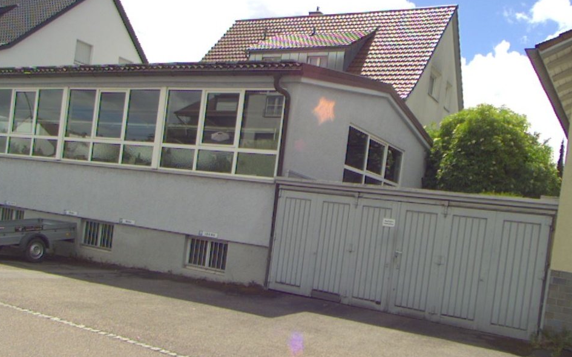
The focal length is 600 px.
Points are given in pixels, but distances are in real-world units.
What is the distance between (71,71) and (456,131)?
1118cm

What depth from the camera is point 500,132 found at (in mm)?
17707

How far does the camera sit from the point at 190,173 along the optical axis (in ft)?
44.1

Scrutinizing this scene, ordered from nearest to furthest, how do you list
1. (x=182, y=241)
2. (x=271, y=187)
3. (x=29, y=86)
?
(x=271, y=187) → (x=182, y=241) → (x=29, y=86)

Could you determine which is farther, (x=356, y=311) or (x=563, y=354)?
(x=356, y=311)

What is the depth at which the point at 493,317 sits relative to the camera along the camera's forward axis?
9.46m

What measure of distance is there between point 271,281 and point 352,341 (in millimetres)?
3932

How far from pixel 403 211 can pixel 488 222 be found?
1.48 m

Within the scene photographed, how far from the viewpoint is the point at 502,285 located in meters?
9.48

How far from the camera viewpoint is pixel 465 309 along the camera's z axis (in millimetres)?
9722

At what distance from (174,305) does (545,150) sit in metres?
13.5

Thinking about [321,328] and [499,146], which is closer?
[321,328]

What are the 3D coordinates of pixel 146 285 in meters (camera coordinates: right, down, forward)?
(-2.72, 2.01, 11.51)

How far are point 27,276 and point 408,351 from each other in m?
7.09

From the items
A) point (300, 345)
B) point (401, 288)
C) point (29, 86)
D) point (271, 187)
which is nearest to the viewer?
point (300, 345)

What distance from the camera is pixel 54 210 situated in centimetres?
1562

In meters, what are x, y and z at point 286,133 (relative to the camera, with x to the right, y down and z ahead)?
(0.01, -0.85, 12.13)

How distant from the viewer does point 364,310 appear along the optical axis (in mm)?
10528

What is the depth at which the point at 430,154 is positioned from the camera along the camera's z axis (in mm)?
19237

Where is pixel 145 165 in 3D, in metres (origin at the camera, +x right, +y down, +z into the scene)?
(-3.35, -0.28, 14.36)

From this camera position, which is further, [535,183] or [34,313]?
[535,183]

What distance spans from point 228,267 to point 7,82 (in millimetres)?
9030

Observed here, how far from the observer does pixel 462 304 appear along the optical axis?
384 inches
